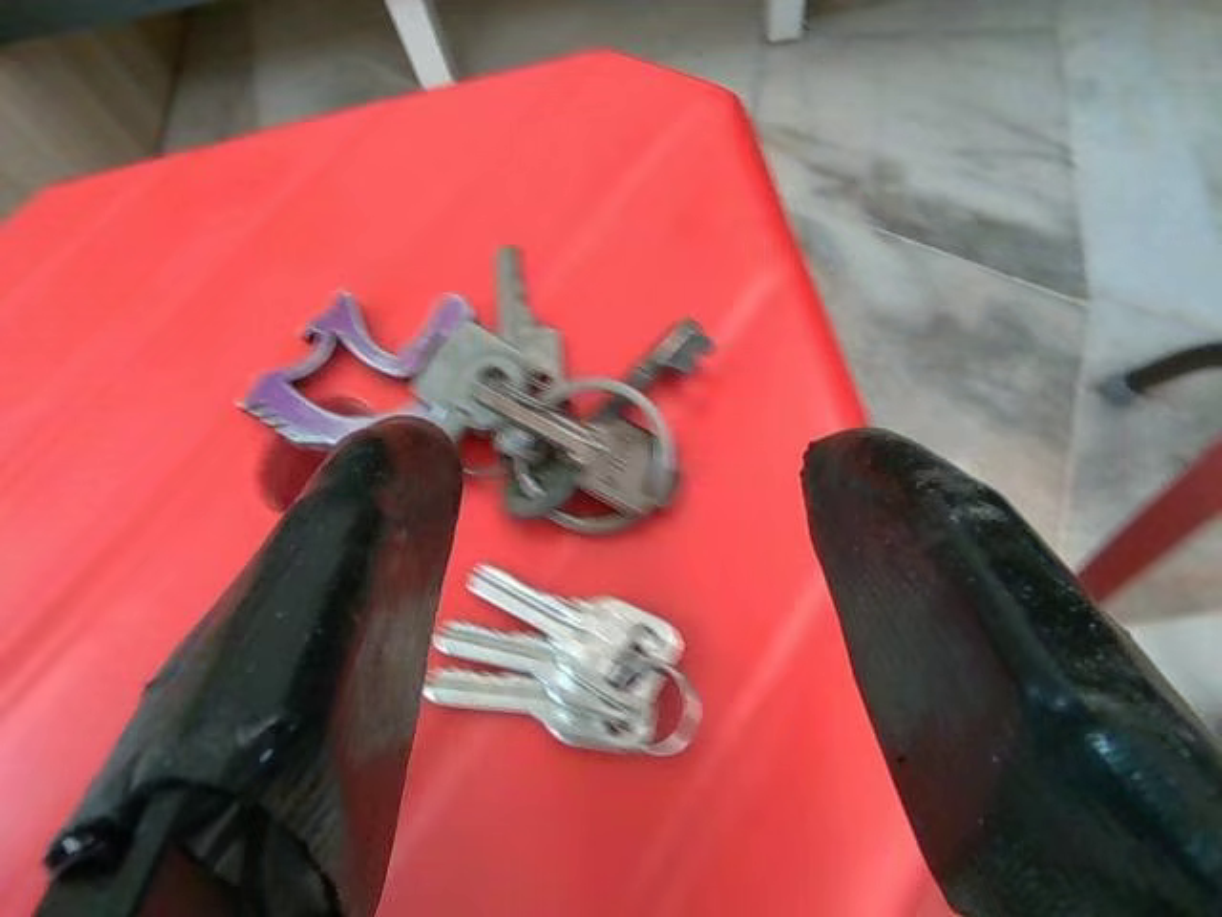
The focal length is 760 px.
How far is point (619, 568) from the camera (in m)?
0.161
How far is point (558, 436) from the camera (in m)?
0.166
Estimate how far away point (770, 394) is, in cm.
17.6
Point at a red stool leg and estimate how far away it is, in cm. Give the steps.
Location: (1190, 501)
Edge pixels: (1145, 506), (1177, 541)
Size in pixels = √((1177 − 1145)² + (541 − 506)²) = 47 px
Real size ≈ 1.5 cm
Depth = focal length × real size ÷ size in pixels = 760 × 1.5 ÷ 47 = 24.3 cm
